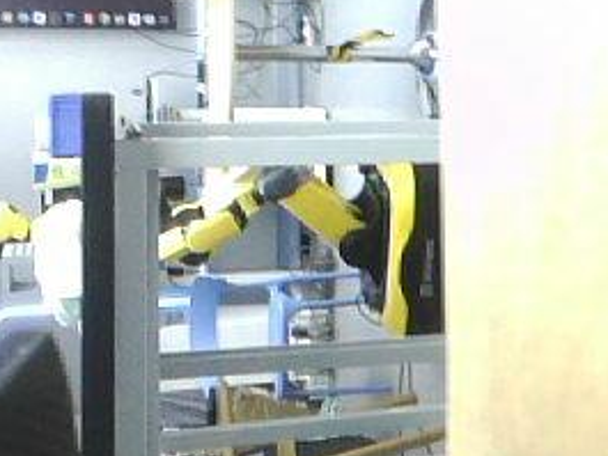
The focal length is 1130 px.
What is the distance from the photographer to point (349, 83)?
4393 mm

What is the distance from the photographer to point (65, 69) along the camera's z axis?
466.3 cm

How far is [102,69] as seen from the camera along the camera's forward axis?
4.69 m

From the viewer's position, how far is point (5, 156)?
4696mm

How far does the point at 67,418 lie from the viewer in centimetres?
12.3
